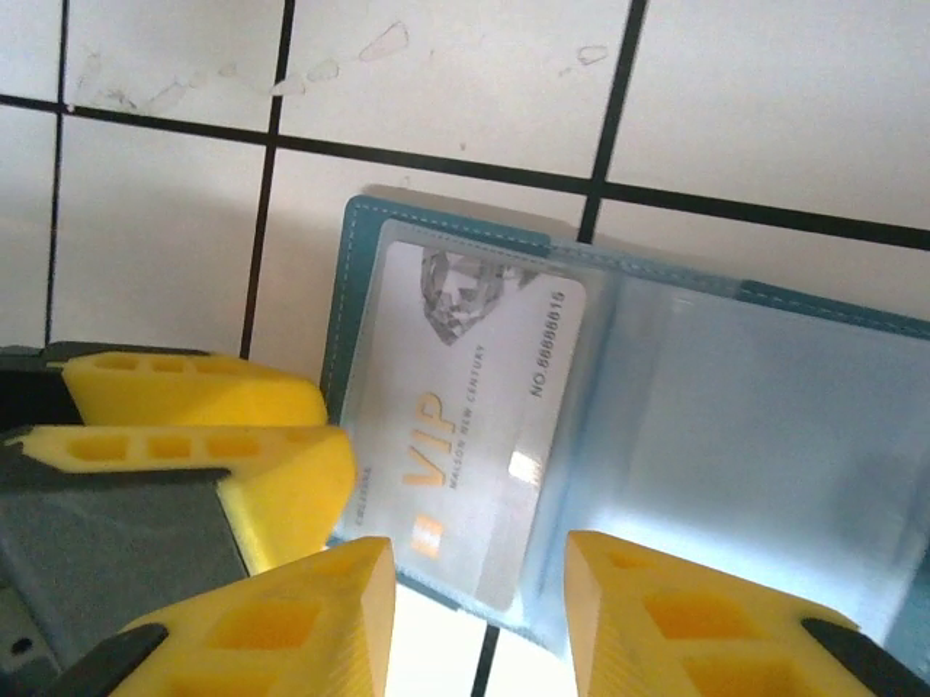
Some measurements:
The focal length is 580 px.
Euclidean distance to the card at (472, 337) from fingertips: 6.2 centimeters.
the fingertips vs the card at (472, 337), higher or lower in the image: Lower.
